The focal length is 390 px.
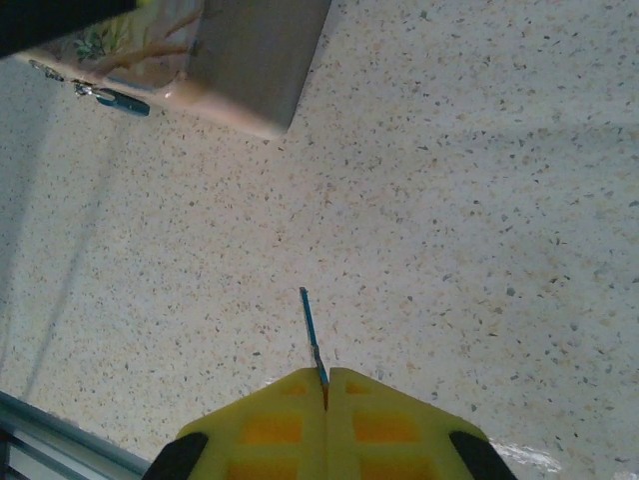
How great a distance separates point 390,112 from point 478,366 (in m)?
0.134

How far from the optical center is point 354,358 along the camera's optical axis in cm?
21.2

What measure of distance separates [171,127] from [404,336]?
215 mm

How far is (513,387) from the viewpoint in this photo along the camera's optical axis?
0.578ft

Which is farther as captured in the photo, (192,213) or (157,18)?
(192,213)

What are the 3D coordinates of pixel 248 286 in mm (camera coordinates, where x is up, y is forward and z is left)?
(-27, 245, 46)

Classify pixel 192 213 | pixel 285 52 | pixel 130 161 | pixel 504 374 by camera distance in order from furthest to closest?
pixel 130 161, pixel 192 213, pixel 285 52, pixel 504 374

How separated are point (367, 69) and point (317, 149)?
5.1cm

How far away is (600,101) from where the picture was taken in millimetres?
163

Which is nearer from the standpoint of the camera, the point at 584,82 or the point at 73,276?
the point at 584,82

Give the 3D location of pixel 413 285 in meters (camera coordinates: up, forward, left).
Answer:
(-0.021, 0.198, -0.047)

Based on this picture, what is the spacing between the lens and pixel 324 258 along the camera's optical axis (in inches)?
8.71

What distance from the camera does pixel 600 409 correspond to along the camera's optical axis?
0.528 ft

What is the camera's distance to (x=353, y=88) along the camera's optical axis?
21.5 cm

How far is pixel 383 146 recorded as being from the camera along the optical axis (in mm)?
207

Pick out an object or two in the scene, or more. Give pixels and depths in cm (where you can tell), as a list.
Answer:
- pink illustrated rectangular tin box [251,70]: 18.4 cm
- very thin dark metal key [311,335]
- tiny dark-bluish padlock [124,102]

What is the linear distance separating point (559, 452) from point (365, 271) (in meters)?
0.117

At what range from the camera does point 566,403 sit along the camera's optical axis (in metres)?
0.167
